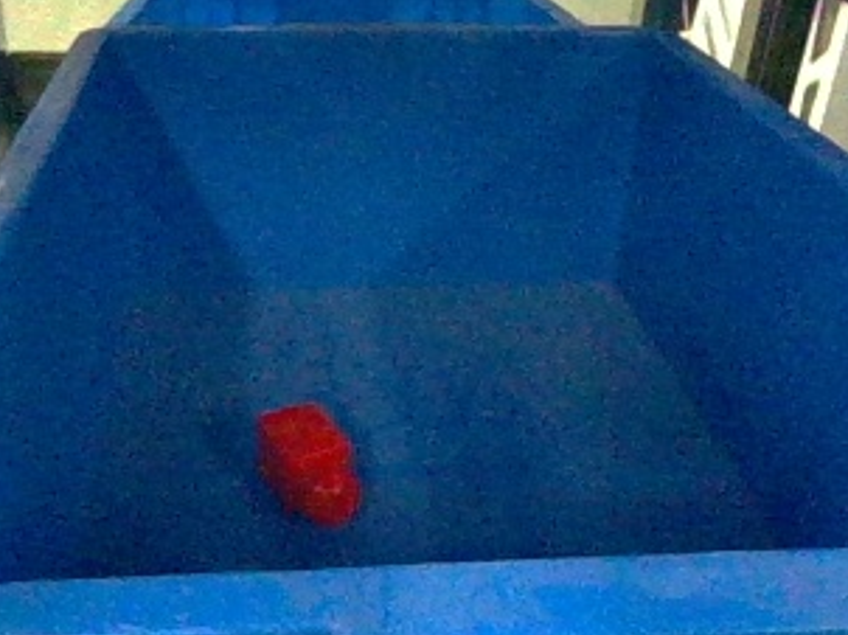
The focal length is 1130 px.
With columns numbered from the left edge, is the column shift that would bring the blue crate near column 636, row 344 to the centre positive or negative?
Negative.
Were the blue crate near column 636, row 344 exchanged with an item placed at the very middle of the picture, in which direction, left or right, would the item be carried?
Right.
